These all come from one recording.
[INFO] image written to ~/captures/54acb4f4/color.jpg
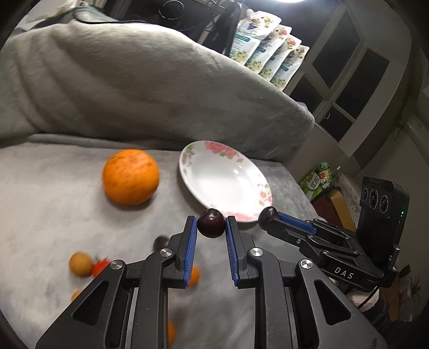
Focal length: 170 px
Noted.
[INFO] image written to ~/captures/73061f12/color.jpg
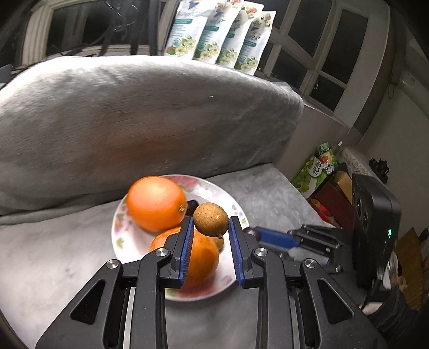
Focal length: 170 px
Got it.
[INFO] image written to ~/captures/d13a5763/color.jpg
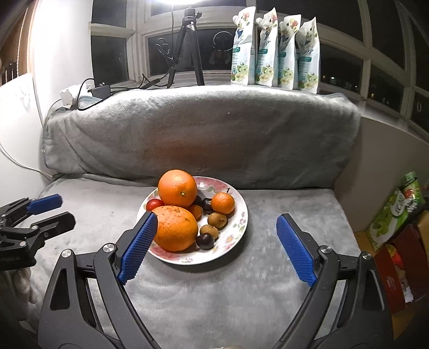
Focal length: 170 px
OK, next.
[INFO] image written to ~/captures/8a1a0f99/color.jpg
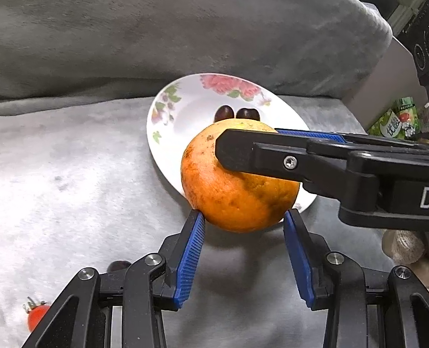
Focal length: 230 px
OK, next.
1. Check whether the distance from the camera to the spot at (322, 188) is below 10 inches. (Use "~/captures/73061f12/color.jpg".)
No.
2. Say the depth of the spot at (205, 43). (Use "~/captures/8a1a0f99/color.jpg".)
8.2 inches.
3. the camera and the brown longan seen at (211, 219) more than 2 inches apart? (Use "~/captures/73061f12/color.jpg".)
Yes.
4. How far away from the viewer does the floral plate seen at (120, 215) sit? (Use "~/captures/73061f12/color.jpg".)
7.1 inches.
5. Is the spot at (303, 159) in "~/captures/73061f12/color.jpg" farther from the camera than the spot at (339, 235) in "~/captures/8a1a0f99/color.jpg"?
Yes.
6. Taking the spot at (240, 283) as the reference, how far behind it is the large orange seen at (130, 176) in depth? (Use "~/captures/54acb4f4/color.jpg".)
3.8 inches.
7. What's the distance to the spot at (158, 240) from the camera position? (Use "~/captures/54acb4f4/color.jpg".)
6.5 inches.
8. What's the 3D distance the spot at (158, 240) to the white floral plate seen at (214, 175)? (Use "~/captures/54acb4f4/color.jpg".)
6.8 inches.
